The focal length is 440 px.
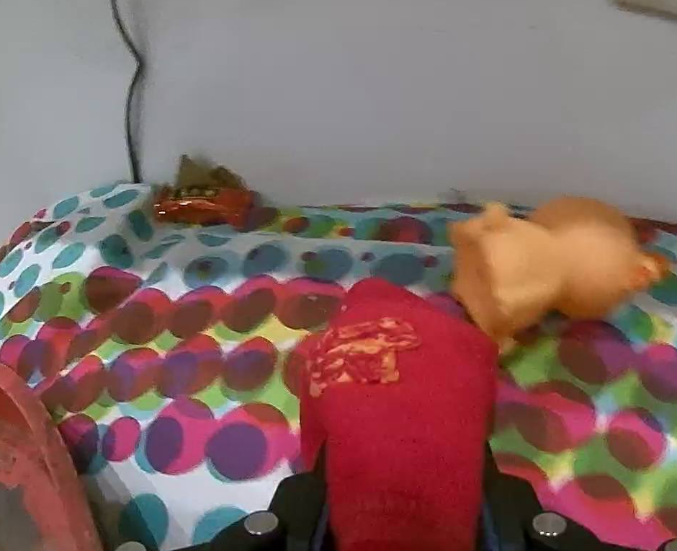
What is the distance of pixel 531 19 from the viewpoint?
0.156 meters

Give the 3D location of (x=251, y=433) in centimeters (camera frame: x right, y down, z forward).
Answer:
(-3.2, 5.6, 15.0)

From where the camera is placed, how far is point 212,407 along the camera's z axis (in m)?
0.163

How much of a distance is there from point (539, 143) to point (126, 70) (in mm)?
246

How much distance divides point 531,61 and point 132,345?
226mm

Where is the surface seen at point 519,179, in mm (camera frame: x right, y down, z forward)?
(91, -51, 210)

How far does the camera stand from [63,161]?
1.015 feet

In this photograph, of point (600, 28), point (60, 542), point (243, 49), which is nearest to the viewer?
point (60, 542)

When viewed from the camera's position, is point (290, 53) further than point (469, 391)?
Yes

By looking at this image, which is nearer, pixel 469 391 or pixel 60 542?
pixel 469 391

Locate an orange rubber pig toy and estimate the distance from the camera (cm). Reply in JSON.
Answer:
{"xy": [547, 262], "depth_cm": 13.4}

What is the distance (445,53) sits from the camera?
7.15 inches

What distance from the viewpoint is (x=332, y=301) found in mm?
192

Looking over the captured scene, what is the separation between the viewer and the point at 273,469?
13.9 cm

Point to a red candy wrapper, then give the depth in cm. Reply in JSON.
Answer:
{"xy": [202, 204], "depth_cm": 25.9}

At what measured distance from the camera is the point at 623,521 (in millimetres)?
97

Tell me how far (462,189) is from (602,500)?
168 mm

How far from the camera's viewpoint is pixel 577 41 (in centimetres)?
15.4

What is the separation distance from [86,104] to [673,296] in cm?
37.1

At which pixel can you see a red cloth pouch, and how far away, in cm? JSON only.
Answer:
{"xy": [403, 442], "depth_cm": 8.4}
